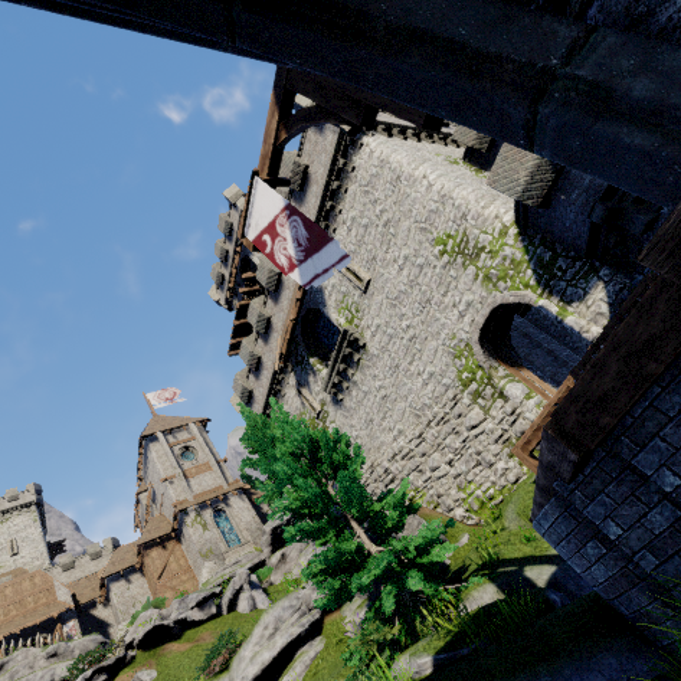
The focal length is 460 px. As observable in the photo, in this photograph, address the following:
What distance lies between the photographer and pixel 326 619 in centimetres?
1559

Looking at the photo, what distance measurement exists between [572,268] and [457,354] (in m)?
5.25

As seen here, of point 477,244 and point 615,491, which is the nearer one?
point 615,491

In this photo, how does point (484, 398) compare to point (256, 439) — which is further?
point (256, 439)

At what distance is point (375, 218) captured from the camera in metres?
20.6

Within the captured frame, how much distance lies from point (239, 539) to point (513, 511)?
30.7 meters

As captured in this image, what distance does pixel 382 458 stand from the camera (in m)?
22.2

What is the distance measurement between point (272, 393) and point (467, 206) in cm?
1708

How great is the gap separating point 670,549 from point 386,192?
1751cm

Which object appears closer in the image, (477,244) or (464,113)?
(464,113)

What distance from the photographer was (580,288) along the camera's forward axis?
14.6m

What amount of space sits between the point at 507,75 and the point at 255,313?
2676 centimetres

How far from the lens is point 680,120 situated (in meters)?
1.65

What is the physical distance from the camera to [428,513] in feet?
58.2

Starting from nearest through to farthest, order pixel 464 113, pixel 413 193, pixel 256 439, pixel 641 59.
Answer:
pixel 641 59
pixel 464 113
pixel 413 193
pixel 256 439

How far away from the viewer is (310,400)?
86.5ft

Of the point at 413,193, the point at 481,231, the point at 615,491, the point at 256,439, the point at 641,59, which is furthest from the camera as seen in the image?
the point at 256,439

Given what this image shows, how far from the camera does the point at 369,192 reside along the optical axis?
20.7 meters

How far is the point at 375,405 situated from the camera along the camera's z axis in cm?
2245

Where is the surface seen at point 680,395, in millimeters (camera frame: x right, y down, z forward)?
(2800, 460, 4017)

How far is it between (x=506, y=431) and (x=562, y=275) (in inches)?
222

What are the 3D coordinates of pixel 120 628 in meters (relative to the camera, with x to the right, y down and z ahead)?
(-17.56, 22.90, 34.86)

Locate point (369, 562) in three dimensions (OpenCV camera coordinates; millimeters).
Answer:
(668, 5402, 11133)
